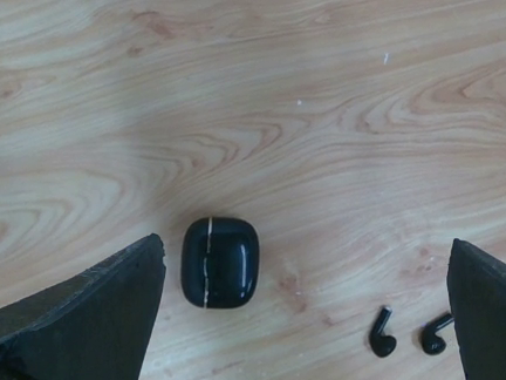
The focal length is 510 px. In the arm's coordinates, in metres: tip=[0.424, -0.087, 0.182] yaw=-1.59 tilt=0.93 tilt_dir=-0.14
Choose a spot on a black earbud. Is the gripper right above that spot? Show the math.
Black earbud: pixel (432, 344)
Where the gripper would land: (259, 224)
Gap right in the picture ≈ 0.116 m
Gap up in the picture ≈ -0.078 m
Picture right, in the arm's axes = (cos(yaw), sin(yaw)) = (cos(-1.59), sin(-1.59)) = (-0.019, -1.000)
Picture up, in the arm's axes = (-sin(yaw), cos(yaw)) = (1.000, -0.019)
Move = gap right * picture right + gap up * picture up = 0.116 * (-0.019, -1.000) + (-0.078) * (1.000, -0.019) = (-0.080, -0.115) m
Goal = tip + move = (0.424, -0.087) + (-0.080, -0.115) = (0.344, -0.202) m
Distance to move = sqrt((-0.080)^2 + (-0.115)^2) = 0.140 m
Lined up (within 0.02 m)? 0.140 >= 0.02, so no
